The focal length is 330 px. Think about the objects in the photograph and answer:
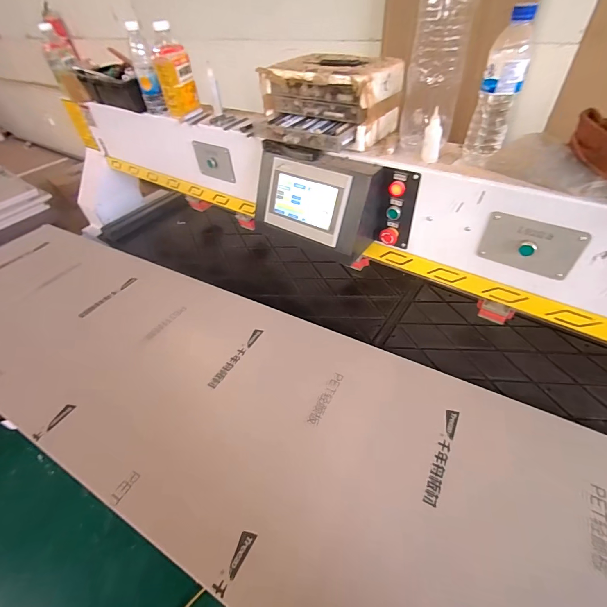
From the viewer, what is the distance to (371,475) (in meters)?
0.68

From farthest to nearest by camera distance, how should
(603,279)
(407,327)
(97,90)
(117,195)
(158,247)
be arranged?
1. (117,195)
2. (158,247)
3. (97,90)
4. (407,327)
5. (603,279)

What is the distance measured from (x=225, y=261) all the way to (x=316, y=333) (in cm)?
51.9

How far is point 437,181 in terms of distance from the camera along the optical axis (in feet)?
2.03

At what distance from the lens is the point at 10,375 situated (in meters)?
0.94

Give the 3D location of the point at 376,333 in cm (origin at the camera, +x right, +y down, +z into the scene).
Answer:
(21.4, 8.7, 95.4)

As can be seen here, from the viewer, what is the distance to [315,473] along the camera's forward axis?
0.70 meters

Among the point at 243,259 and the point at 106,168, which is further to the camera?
the point at 106,168

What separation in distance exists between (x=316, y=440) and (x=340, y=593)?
260mm

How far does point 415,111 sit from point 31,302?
4.225 feet

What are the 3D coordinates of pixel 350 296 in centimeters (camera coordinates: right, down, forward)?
(15.6, -2.4, 107.0)

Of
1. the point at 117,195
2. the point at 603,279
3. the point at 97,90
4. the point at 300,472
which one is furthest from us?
the point at 117,195

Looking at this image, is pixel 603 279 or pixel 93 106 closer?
pixel 603 279

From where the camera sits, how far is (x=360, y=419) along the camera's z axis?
744 mm

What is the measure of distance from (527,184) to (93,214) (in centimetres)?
161.3

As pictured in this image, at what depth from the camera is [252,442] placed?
2.401ft

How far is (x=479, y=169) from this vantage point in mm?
584

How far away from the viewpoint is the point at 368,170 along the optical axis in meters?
0.67

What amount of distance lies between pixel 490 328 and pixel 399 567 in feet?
2.10

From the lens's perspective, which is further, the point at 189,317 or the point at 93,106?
the point at 93,106

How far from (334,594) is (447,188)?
2.522ft

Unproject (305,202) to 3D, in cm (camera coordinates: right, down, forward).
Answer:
(0.5, -22.7, 73.4)

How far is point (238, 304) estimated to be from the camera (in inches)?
41.32
